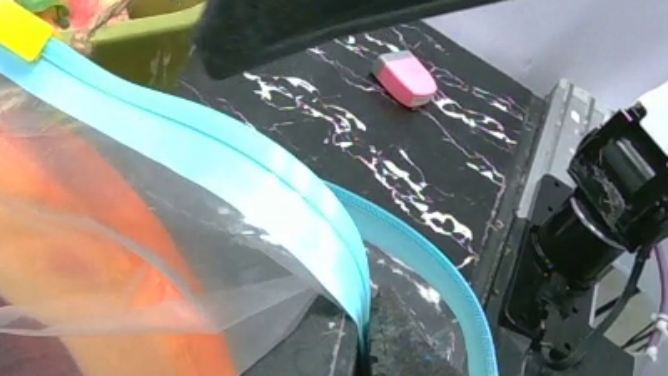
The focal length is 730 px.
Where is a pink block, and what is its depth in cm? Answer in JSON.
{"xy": [403, 76], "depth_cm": 65.1}
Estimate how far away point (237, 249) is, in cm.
12.2
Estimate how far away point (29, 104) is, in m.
0.14
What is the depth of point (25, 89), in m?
0.14
